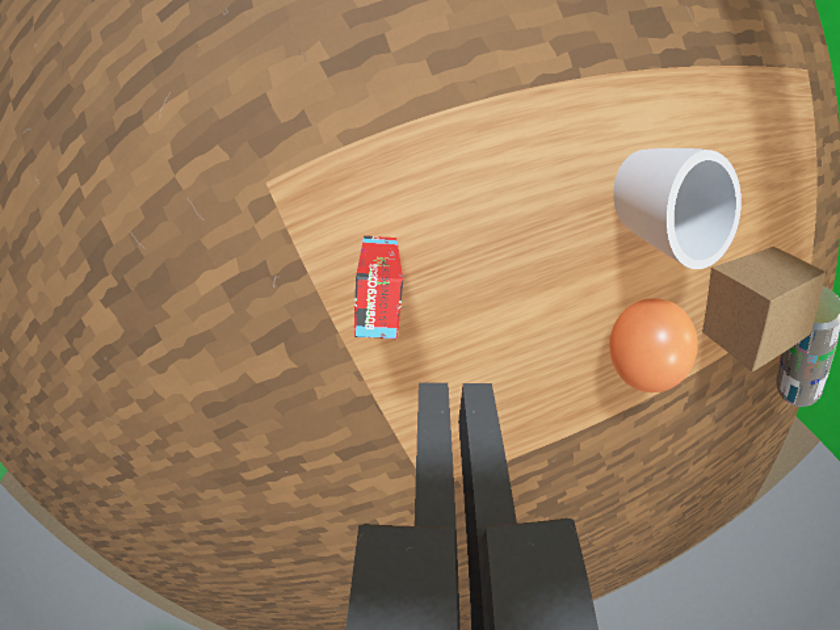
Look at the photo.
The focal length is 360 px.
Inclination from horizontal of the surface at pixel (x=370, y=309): 0°
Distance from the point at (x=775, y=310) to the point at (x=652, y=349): 0.104 m
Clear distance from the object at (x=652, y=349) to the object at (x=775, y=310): 0.050 m
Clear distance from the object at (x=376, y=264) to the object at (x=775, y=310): 0.221 m
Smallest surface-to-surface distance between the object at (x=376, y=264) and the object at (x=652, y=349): 0.127 m
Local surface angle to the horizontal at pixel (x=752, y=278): 90°
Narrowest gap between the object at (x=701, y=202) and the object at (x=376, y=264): 0.117 m
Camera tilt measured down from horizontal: 63°
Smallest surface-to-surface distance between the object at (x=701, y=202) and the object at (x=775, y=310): 0.059 m
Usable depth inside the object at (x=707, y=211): 0.047 m
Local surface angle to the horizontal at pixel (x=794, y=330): 0°
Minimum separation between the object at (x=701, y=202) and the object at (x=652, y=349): 0.029 m
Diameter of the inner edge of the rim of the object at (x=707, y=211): 0.050 m
